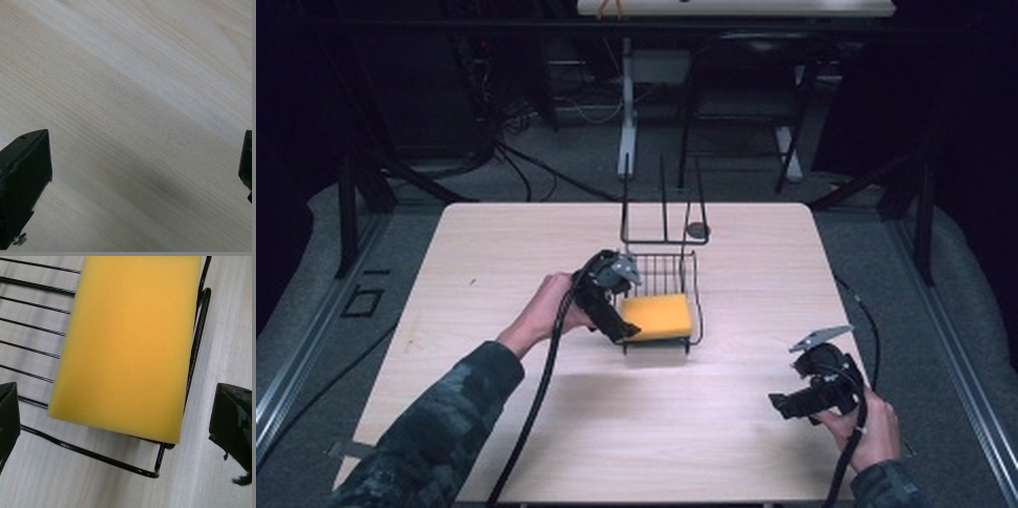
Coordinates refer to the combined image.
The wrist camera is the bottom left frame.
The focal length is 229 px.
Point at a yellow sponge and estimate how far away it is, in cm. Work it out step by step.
Location: (129, 345)
Opposite edges: (68, 329), (191, 352)
Span in the image = √((191 - 68)² + (352 - 329)²) = 125 px
Real span ≈ 7.2 cm
Depth = focal length × real span / span in the image = 229 × 7.2 / 125 = 13.2 cm
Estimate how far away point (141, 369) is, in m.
0.125
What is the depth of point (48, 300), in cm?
21.7
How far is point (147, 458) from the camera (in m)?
0.173
